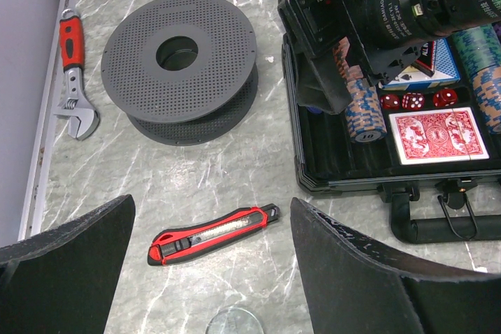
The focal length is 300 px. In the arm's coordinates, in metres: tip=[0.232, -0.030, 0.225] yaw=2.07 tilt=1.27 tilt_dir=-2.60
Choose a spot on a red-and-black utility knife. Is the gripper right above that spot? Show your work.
Red-and-black utility knife: pixel (211, 235)
Going straight down, the gripper lands at: (238, 252)
Error right in the image ≈ -0.031 m
Error up in the image ≈ 0.017 m
Image right, in the arm's axes = (cos(yaw), sin(yaw)) = (cos(2.07), sin(2.07)) = (-0.479, 0.878)
Image up, in the arm's axes = (-sin(yaw), cos(yaw)) = (-0.878, -0.479)
Move = error right × image right + error up × image up = -0.031 × (-0.479, 0.878) + 0.017 × (-0.878, -0.479) = (0.000, -0.035) m
Target = tip + move = (0.232, -0.030) + (0.000, -0.035) = (0.232, -0.065) m
Distance to move = √(0.000² + (-0.035)²) = 0.035 m
Lined up (within 0.02 m)? 0.035 ≥ 0.02, so no
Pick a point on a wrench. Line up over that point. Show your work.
Wrench: pixel (75, 76)
Going straight down, the gripper lands at: (238, 252)
Error right in the image ≈ -0.248 m
Error up in the image ≈ 0.257 m
Image right, in the arm's axes = (cos(yaw), sin(yaw)) = (cos(2.07), sin(2.07)) = (-0.479, 0.878)
Image up, in the arm's axes = (-sin(yaw), cos(yaw)) = (-0.878, -0.479)
Move = error right × image right + error up × image up = -0.248 × (-0.479, 0.878) + 0.257 × (-0.878, -0.479) = (-0.107, -0.341) m
Target = tip + move = (0.232, -0.030) + (-0.107, -0.341) = (0.125, -0.371) m
Distance to move = √((-0.107)² + (-0.341)²) = 0.357 m
Lined up before moving (within 0.02 m)? 0.357 ≥ 0.02, so no
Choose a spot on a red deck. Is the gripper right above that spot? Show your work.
Red deck: pixel (438, 135)
Going straight down, the gripper lands at: (238, 252)
Error right in the image ≈ 0.230 m
Error up in the image ≈ 0.125 m
Image right, in the arm's axes = (cos(yaw), sin(yaw)) = (cos(2.07), sin(2.07)) = (-0.479, 0.878)
Image up, in the arm's axes = (-sin(yaw), cos(yaw)) = (-0.878, -0.479)
Move = error right × image right + error up × image up = 0.230 × (-0.479, 0.878) + 0.125 × (-0.878, -0.479) = (-0.220, 0.142) m
Target = tip + move = (0.232, -0.030) + (-0.220, 0.142) = (0.012, 0.112) m
Distance to move = √((-0.220)² + 0.142²) = 0.262 m
Lined up (within 0.02 m)? 0.262 ≥ 0.02, so no
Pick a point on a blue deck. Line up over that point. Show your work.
Blue deck: pixel (444, 63)
Going straight down, the gripper lands at: (238, 252)
Error right in the image ≈ 0.256 m
Error up in the image ≈ 0.219 m
Image right, in the arm's axes = (cos(yaw), sin(yaw)) = (cos(2.07), sin(2.07)) = (-0.479, 0.878)
Image up, in the arm's axes = (-sin(yaw), cos(yaw)) = (-0.878, -0.479)
Move = error right × image right + error up × image up = 0.256 × (-0.479, 0.878) + 0.219 × (-0.878, -0.479) = (-0.315, 0.120) m
Target = tip + move = (0.232, -0.030) + (-0.315, 0.120) = (-0.083, 0.090) m
Distance to move = √((-0.315)² + 0.120²) = 0.337 m
Lined up before moving (within 0.02 m)? 0.337 ≥ 0.02, so no
